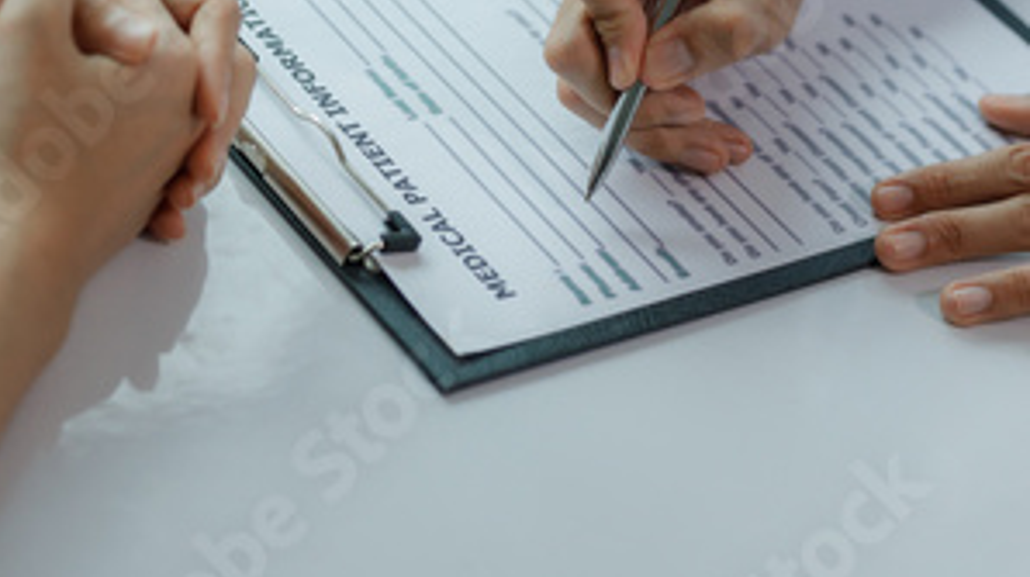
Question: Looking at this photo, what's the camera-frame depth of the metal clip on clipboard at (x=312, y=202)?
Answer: 1.20 metres

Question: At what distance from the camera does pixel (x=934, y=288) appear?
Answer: 1.24 metres

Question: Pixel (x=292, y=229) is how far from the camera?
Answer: 1.21 metres

